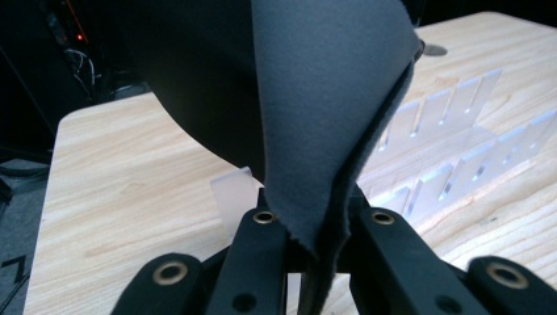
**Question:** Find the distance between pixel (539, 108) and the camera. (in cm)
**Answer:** 33.6cm

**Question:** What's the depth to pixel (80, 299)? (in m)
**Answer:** 0.195m

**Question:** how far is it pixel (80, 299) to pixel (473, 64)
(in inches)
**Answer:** 21.2in

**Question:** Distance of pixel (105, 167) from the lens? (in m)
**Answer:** 0.289m

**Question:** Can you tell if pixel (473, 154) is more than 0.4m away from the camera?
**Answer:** no

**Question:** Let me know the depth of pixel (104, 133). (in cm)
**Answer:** 33.1cm

